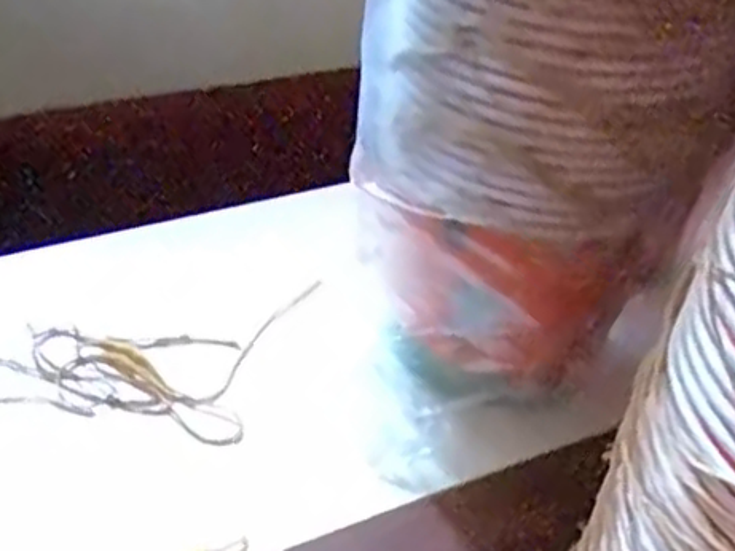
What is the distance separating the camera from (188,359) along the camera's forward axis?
558 millimetres

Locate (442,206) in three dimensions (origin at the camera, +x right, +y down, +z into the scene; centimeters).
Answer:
(3.7, -3.4, 46.4)

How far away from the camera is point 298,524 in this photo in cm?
47.0

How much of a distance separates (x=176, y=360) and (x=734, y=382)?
1.147 ft

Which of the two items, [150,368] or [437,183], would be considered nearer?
[437,183]

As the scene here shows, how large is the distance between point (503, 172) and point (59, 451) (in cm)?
26.8

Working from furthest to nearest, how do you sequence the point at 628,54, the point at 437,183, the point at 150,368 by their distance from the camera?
the point at 150,368
the point at 437,183
the point at 628,54

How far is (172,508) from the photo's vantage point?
18.26 inches

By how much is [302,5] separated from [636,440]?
89.8 cm

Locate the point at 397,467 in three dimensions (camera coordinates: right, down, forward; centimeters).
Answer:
(1.6, 10.4, 50.9)

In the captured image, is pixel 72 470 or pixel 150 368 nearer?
pixel 72 470

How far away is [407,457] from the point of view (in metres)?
0.512

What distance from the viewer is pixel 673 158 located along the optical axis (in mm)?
445

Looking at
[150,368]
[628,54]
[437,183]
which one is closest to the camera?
[628,54]

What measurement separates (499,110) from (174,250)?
318 mm

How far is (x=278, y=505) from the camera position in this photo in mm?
477

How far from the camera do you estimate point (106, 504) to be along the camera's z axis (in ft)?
1.512

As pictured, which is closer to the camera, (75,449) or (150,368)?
(75,449)

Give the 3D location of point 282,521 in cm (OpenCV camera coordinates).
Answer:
(-4.2, 12.3, 47.0)

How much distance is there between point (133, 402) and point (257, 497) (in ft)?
0.319

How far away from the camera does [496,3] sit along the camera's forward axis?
0.404 m

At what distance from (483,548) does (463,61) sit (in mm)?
246

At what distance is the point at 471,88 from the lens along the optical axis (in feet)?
1.418
